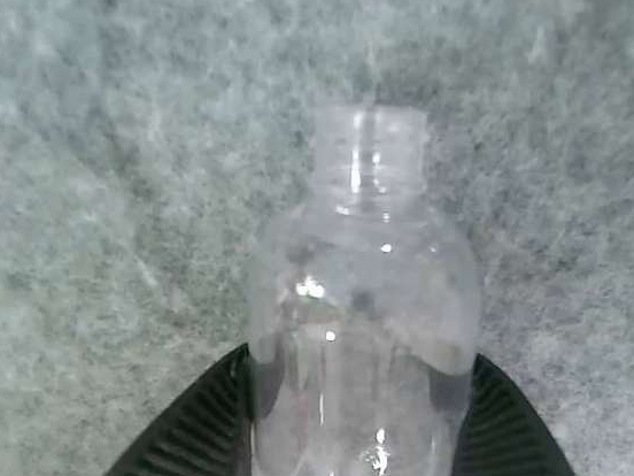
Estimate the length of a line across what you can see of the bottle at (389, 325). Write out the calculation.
Real size ≈ 5.4 cm
Endpoints: (249, 325), (477, 325)
Apparent size = 477 − 249 = 228 px
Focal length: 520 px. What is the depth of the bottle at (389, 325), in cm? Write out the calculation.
Depth = focal length × real size / apparent size = 520 × 5.4 / 228 = 12.3 cm
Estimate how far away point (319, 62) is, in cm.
10.9
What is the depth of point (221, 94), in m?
0.109
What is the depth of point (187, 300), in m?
0.124
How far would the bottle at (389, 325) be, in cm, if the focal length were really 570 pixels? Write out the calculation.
Depth = focal length × real size / apparent size = 570 × 5.4 / 228 = 13.5 cm
